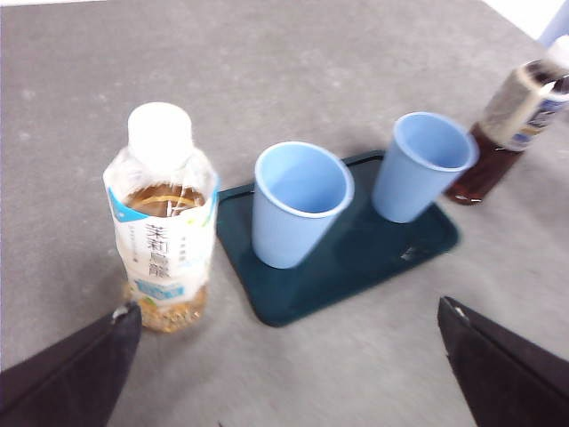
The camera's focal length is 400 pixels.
Which is smaller in the real world: the white cap at (161, 144) or the blue cup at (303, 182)?
the white cap
The white cap at (161, 144) doesn't move. Which direction in the frame, up or down, does the dark tray at (364, 249) have to travel to reach it?
up
Which way does the white cap at (161, 144) need to move relative to the camera to reach the dark tray at (364, 249), farther or closer?
farther
Given that the white cap at (161, 144) won't move, must the dark tray at (364, 249) go left or right to reach it?
left
To head to the blue cup, should the dark tray at (364, 249) move down or up in the image?
up
hey, in this photo is the bottle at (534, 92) on the left or right side of the blue cup?
right
Does moving the white cap at (161, 144) to where the blue cup is mean moving it farther from the camera or closer to the camera?
farther
When the dark tray at (364, 249) is moved to the bottle, is the motion up or down in the image?
up
